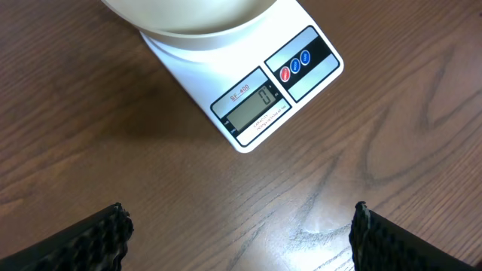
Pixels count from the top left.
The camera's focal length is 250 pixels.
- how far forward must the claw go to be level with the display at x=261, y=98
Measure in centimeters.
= 17.3
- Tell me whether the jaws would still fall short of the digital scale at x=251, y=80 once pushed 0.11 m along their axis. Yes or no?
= Yes.
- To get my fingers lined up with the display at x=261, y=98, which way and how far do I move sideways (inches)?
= right 0.8
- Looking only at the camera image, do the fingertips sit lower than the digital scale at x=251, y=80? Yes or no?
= Yes.
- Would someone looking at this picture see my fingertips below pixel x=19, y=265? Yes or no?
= No.
